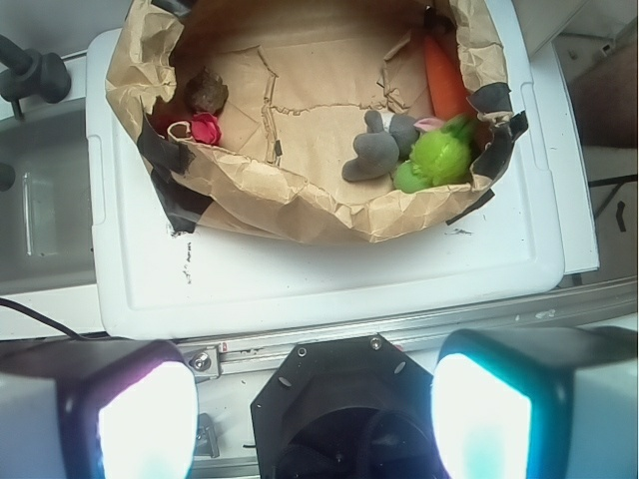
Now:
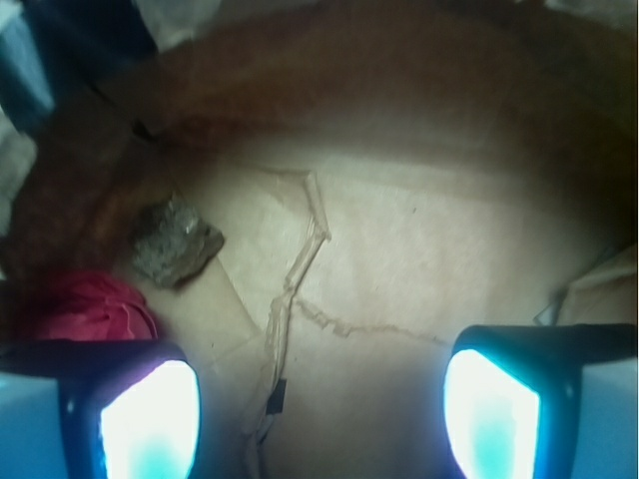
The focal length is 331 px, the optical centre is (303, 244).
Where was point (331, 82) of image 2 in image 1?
[257, 0]
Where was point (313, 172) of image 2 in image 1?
[261, 45]
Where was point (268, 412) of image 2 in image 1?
[276, 155]
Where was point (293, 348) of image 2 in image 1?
[277, 126]
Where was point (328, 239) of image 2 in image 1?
[277, 76]
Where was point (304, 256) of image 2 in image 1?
[268, 87]
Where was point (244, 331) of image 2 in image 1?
[253, 128]
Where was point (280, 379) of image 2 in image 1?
[276, 140]
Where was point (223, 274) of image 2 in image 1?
[233, 107]
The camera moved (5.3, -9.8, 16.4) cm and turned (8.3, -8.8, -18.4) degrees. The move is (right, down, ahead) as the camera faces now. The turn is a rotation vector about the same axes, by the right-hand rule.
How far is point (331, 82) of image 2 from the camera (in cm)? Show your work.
In image 1: (257, 0)
Lens distortion: too large to triangulate
Depth by eye ≈ 12.9 cm
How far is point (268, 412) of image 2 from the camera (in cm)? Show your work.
In image 1: (276, 155)
Lens distortion: small
With the camera's turn undone = (276, 155) rotated by (-8.3, 8.8, 18.4) degrees = (347, 208)
Disparity in y = 208 - 412 = -204 px
Pixels from centre = 208 - 244 = -36 px
Depth = (focal length × move down - pixels from centre × move ahead) / disparity = (331 × (-9.8) - (-36) × 16.4) / (-204) = (-3243.8 - (-590.4)) / (-204) = -2653.4 / (-204) = 13.0 cm
